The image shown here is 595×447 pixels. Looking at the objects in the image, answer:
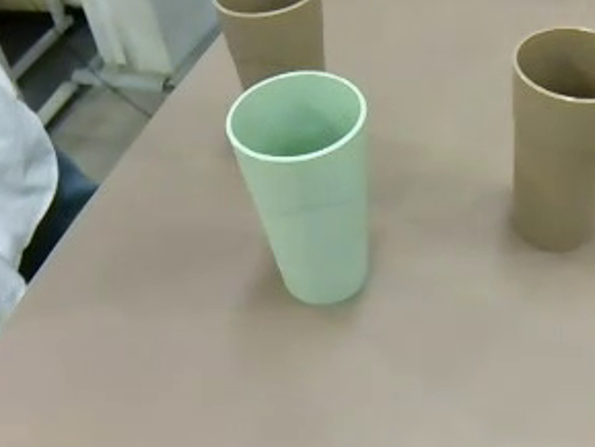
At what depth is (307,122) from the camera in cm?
51.7

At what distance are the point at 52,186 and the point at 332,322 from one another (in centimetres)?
44.8

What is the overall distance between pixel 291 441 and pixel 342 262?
131mm

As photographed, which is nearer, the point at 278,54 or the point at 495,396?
the point at 495,396

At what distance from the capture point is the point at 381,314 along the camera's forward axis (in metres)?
0.548

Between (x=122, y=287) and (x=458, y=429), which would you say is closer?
(x=458, y=429)

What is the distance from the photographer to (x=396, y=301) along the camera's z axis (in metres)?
0.554

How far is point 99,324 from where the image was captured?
58.2cm

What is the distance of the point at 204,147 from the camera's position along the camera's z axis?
71.0cm

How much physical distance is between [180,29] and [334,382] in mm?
2002

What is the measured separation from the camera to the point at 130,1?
2.199 metres

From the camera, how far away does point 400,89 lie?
0.729m

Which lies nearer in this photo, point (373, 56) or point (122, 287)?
point (122, 287)

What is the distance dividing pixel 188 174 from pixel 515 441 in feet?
1.252

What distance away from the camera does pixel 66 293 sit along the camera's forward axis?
610 millimetres

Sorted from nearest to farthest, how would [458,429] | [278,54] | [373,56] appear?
[458,429], [278,54], [373,56]

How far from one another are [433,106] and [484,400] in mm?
319

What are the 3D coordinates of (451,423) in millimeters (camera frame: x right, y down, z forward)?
(103, 133, 480)

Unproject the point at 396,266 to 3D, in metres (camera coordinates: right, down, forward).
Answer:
(0.077, 0.033, 0.576)

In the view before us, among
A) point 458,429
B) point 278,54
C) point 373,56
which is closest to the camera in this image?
point 458,429

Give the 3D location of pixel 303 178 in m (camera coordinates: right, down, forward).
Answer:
(0.003, -0.027, 0.451)

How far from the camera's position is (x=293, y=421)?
498mm

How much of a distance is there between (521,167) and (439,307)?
4.75 inches
